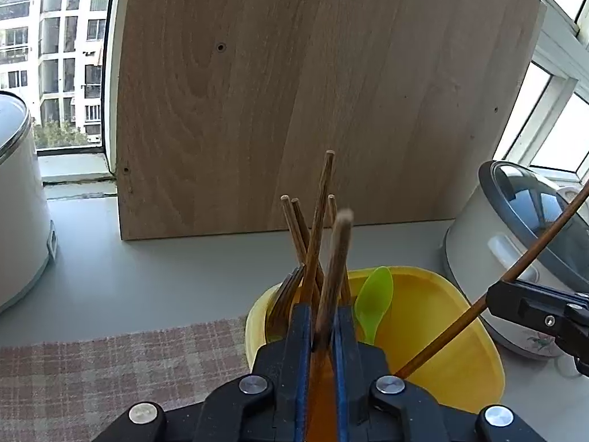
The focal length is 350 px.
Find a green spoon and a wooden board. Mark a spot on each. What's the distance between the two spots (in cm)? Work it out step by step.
Green spoon: at (374, 300), depth: about 20.7 cm
Wooden board: at (301, 12), depth: about 28.3 cm
Difference across the image: about 24.6 cm
Depth difference = 28.3 - 20.7 = 7.6 cm
Total distance = sqrt(difference across the image^2 + depth difference^2) = sqrt(24.6^2 + 7.6^2) = 25.7 cm
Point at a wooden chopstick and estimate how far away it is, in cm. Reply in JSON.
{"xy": [472, 313], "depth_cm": 17.0}
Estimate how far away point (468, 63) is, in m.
0.401
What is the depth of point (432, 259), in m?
0.488
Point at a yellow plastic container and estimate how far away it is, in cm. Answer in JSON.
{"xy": [463, 375], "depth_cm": 20.8}
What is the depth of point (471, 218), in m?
0.402
